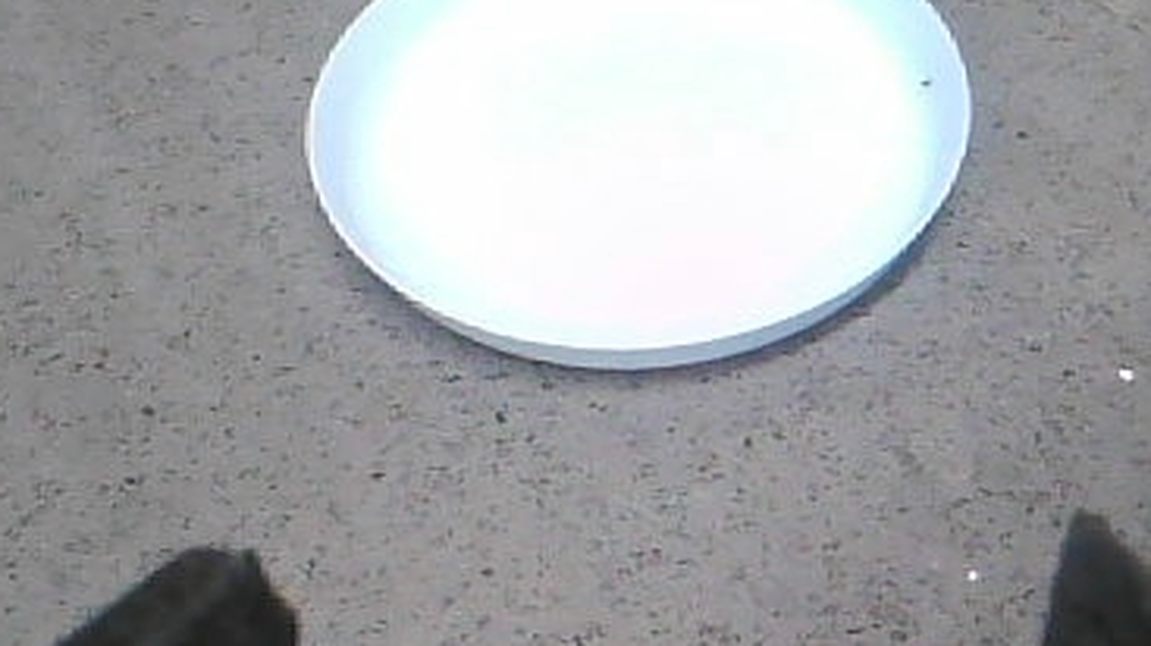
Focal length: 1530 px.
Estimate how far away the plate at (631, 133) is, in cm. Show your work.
True size ~ 18.2 cm
Edge pixels: (308, 134), (967, 134)
Size in pixels = 967 - 308 = 659 px
Depth = focal length * true size / size in pixels = 1530 * 18.2 / 659 = 42.3 cm
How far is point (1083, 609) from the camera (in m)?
0.108
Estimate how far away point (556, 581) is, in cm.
35.2
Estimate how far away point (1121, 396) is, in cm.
37.8
